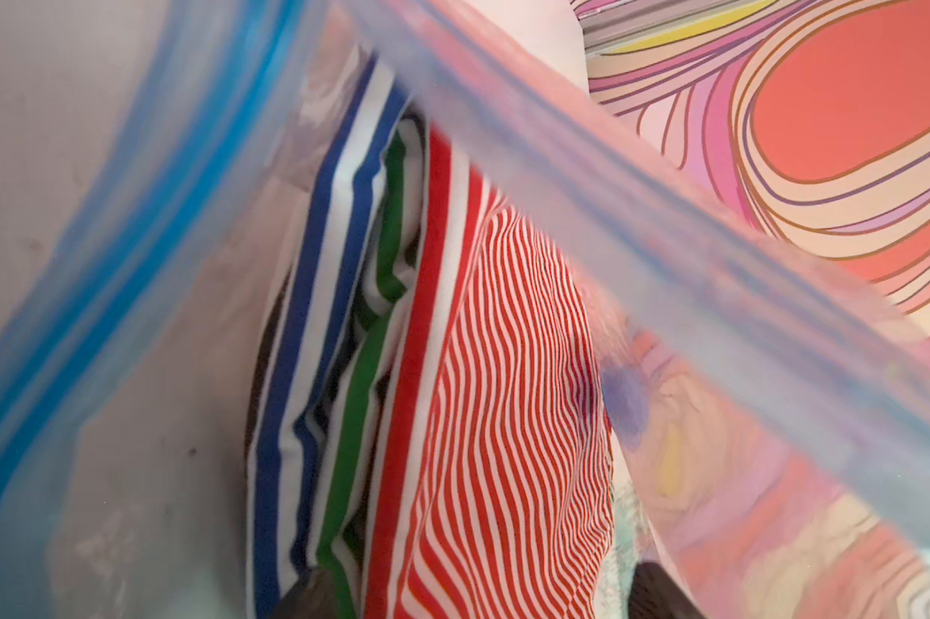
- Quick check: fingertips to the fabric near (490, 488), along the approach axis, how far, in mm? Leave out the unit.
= 71
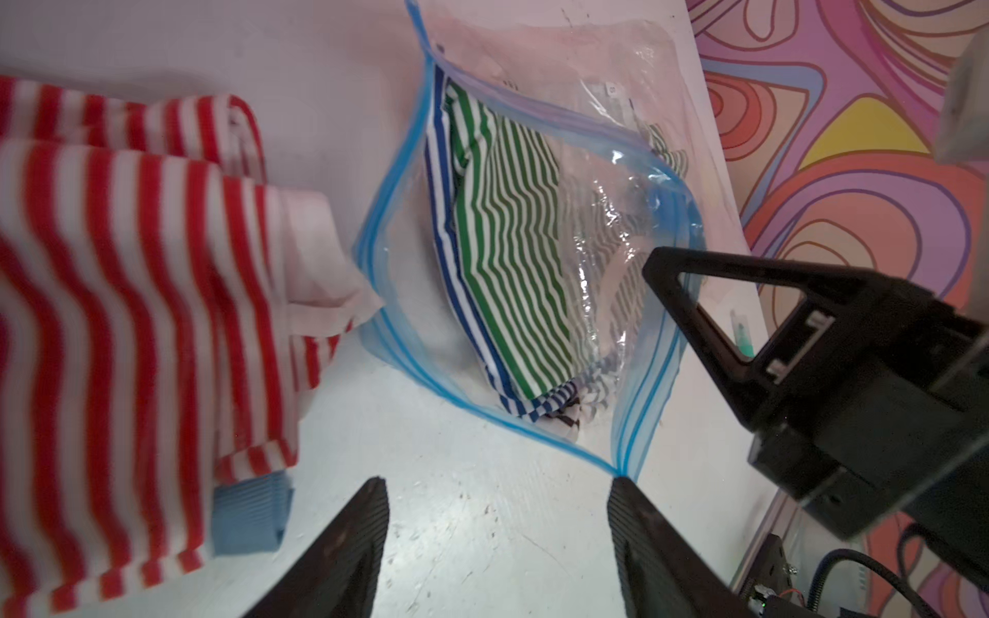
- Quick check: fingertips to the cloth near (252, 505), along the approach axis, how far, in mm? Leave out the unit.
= 15
